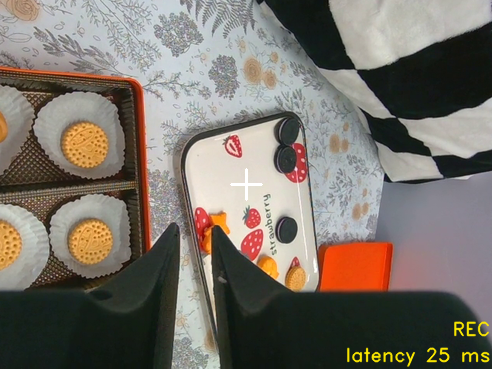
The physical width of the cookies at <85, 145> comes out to 1.9 in.
